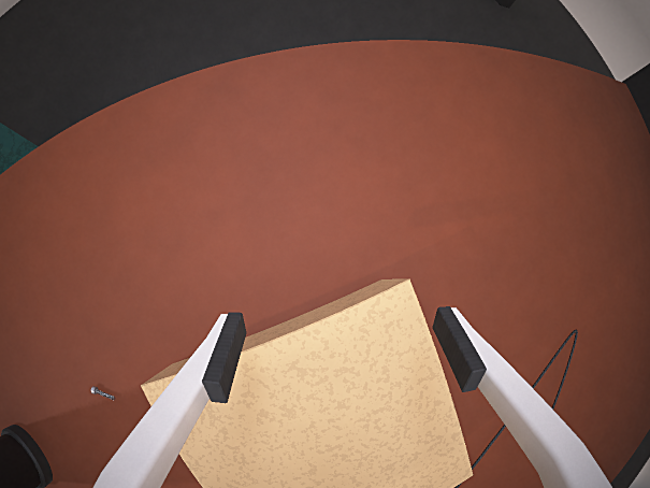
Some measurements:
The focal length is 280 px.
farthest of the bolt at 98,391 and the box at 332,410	bolt
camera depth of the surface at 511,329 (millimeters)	230
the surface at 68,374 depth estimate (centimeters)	17.3
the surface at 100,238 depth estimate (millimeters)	196
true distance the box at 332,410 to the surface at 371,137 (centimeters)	21.4
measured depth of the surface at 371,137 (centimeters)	23.6
